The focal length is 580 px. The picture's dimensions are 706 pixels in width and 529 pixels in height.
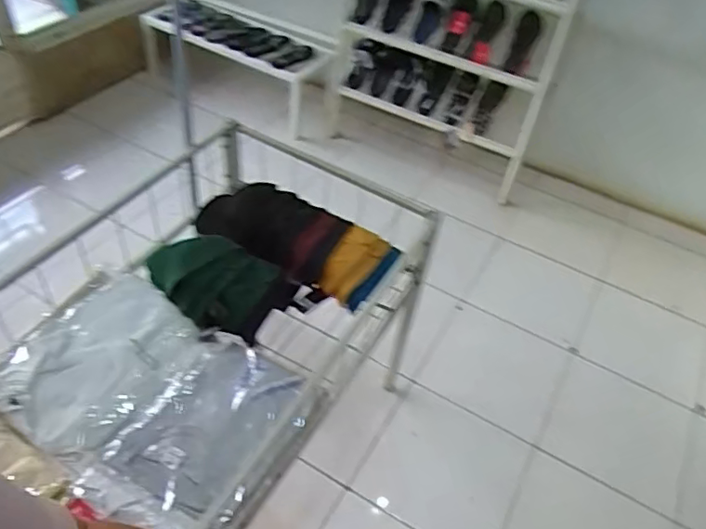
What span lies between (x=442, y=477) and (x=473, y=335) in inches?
20.74

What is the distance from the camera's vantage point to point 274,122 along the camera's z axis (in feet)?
8.620

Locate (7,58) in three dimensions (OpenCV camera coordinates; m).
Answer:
(-1.324, -0.789, 2.233)

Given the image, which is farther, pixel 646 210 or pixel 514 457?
pixel 646 210

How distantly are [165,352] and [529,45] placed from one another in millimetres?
1646

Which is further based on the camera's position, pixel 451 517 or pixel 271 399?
pixel 451 517

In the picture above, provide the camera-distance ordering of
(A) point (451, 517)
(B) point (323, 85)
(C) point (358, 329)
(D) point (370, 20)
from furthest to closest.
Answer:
(B) point (323, 85)
(D) point (370, 20)
(A) point (451, 517)
(C) point (358, 329)

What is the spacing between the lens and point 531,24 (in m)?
1.987

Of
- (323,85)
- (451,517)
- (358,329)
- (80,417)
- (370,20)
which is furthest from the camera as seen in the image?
(323,85)

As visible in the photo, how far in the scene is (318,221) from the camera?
4.623 ft

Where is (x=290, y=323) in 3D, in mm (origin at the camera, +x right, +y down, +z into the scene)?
(-142, 134, 1320)

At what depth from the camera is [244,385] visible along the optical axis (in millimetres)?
1139

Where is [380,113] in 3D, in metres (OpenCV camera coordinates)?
(0.117, -0.643, 2.478)

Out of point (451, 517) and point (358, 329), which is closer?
point (358, 329)

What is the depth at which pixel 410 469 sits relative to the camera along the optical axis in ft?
5.485

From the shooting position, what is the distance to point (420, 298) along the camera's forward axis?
6.831 feet

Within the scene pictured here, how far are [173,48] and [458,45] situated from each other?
46.71 inches

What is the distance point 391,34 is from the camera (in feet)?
7.430

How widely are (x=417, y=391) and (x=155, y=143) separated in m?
1.505

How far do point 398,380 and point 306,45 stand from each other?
1.580 metres

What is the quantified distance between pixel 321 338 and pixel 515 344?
2.988 feet

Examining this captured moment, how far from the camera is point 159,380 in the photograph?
112.8cm

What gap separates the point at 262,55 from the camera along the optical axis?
2.424 metres
